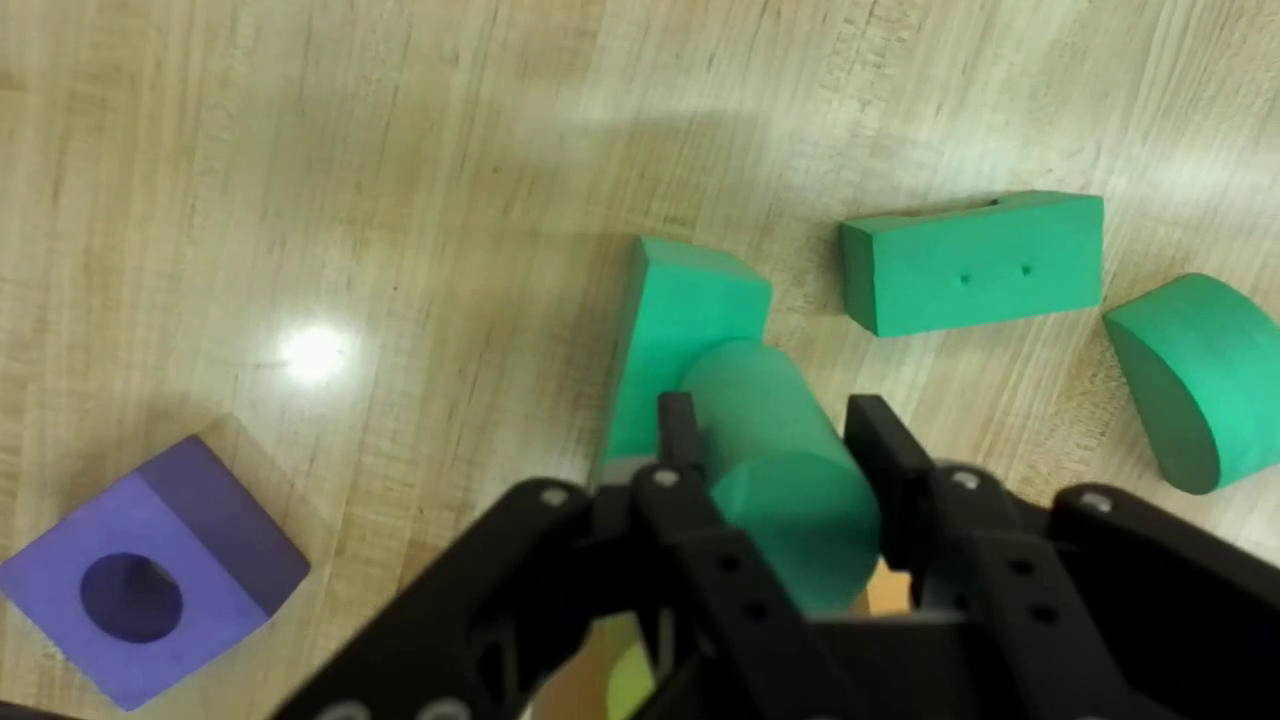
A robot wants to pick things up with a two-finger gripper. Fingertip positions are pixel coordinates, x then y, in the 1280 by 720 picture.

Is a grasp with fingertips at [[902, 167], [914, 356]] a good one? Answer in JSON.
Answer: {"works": true}

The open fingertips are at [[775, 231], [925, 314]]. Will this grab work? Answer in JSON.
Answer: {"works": false, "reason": "finger_hits_object"}

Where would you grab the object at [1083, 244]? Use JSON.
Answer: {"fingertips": [[945, 177], [954, 336]]}

